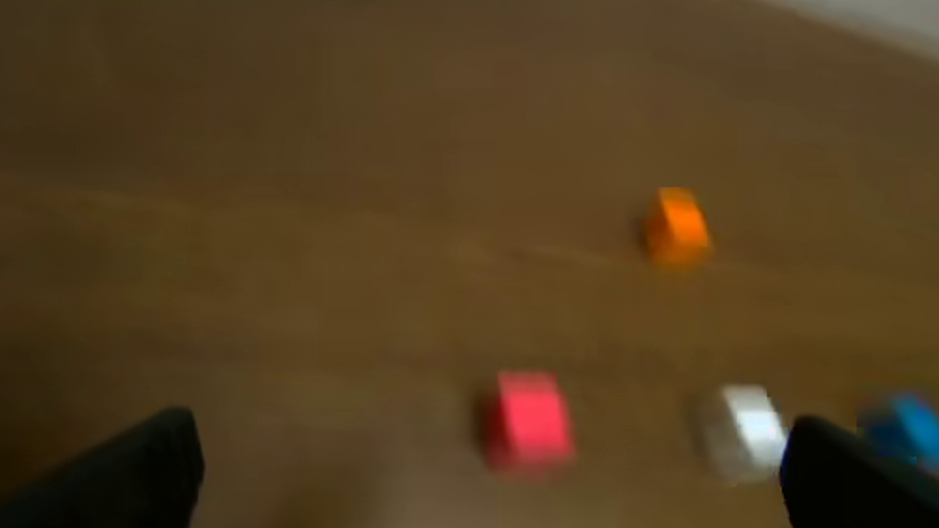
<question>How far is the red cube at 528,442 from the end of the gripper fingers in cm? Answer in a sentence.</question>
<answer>The separation between the fingertips and the red cube at 528,442 measures 16.2 cm.</answer>
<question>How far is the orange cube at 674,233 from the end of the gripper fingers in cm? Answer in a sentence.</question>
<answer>The separation between the fingertips and the orange cube at 674,233 measures 27.3 cm.</answer>
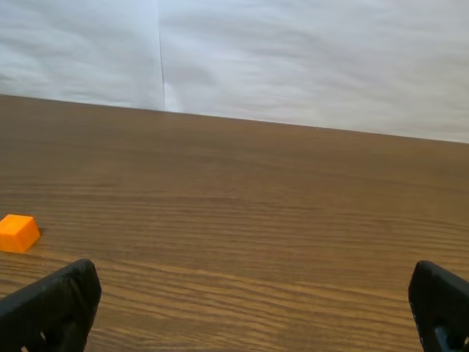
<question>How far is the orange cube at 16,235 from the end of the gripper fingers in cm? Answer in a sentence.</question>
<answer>The separation between the fingertips and the orange cube at 16,235 measures 30.7 cm.</answer>
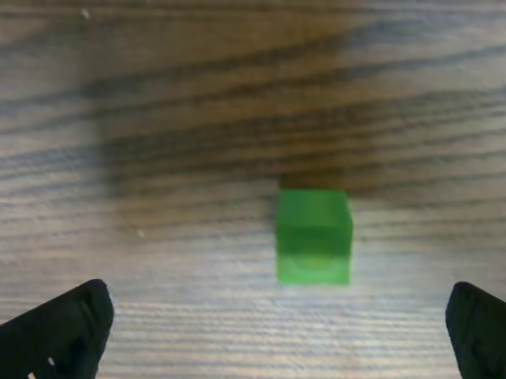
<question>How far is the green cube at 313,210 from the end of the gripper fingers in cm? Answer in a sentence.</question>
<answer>The separation between the fingertips and the green cube at 313,210 measures 3.4 cm.</answer>
